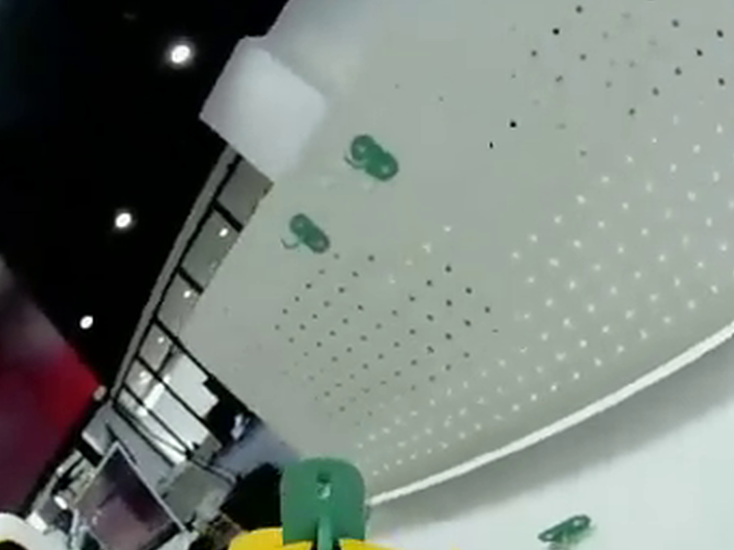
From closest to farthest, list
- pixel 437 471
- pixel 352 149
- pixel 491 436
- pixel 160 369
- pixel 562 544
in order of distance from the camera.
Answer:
1. pixel 562 544
2. pixel 352 149
3. pixel 491 436
4. pixel 437 471
5. pixel 160 369

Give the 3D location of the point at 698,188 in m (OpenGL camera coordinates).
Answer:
(0.252, 0.074, -0.276)

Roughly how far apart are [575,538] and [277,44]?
10.527 ft

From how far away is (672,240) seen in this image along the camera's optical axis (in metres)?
0.30

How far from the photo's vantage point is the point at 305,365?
1.709 feet

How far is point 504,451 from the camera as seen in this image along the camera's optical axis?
18.19 inches

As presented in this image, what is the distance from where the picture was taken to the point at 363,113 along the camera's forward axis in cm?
36.0

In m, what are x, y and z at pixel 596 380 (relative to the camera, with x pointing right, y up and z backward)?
(0.217, -0.092, -0.380)

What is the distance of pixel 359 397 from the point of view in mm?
510

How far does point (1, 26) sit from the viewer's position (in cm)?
146.4

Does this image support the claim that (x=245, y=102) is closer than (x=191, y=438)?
Yes

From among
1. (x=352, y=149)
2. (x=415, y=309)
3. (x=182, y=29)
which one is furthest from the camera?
(x=182, y=29)

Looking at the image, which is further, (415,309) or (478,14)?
(415,309)

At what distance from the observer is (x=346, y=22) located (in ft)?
8.57

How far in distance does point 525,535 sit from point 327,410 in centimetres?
29.1

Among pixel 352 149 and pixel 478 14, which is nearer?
pixel 478 14

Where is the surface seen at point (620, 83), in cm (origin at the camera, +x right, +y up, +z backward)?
(18.3, 14.2, -27.2)

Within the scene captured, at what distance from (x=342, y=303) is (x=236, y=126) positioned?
9.333ft

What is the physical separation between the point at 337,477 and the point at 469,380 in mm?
338

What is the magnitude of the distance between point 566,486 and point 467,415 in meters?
0.14

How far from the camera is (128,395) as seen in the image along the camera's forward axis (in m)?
5.86

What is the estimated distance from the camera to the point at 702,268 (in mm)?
298

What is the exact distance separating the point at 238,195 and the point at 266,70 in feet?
5.16
